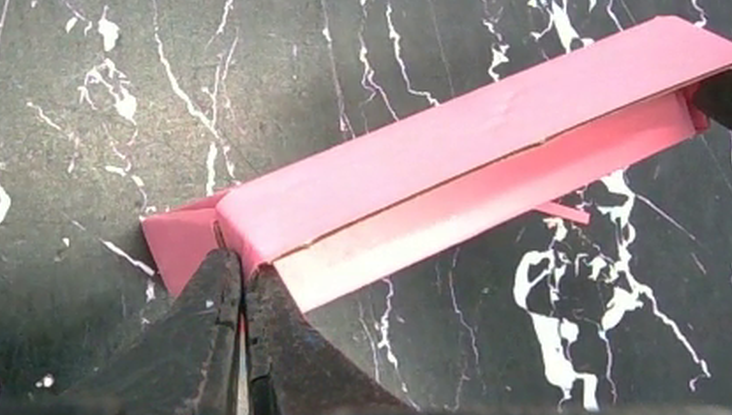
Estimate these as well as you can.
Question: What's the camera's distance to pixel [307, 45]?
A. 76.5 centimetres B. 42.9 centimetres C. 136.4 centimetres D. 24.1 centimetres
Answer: D

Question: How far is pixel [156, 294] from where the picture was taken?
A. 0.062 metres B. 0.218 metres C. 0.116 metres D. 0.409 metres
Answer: B

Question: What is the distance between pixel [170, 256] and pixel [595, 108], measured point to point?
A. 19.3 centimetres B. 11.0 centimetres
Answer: B

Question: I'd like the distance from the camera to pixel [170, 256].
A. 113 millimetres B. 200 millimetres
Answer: B

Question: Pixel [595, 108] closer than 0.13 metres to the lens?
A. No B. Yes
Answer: A

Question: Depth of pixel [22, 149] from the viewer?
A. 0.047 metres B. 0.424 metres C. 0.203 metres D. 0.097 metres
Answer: C

